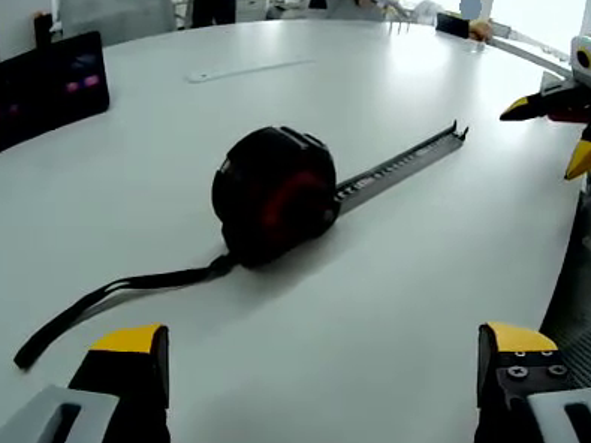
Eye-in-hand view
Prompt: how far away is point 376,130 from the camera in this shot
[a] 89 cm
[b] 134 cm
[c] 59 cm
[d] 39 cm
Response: d

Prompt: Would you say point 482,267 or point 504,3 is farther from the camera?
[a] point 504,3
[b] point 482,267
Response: a

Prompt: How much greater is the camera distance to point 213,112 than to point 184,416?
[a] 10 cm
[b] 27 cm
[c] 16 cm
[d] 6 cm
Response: b

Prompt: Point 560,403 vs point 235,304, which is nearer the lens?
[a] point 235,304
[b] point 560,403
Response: b

